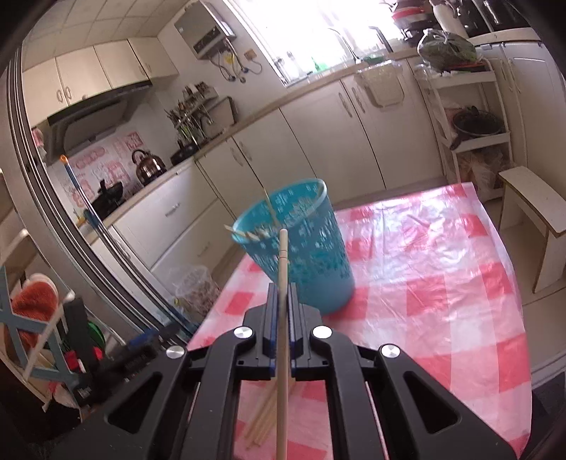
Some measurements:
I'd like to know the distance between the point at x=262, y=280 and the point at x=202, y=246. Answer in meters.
Close to 1.07m.
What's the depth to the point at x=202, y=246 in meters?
It's about 1.38m away.
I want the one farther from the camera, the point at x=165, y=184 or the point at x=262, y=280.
The point at x=165, y=184, I'd say.
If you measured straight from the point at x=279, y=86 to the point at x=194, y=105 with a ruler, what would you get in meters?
About 0.76m, straight-line.
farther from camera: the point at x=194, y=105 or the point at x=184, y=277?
Looks like the point at x=194, y=105.
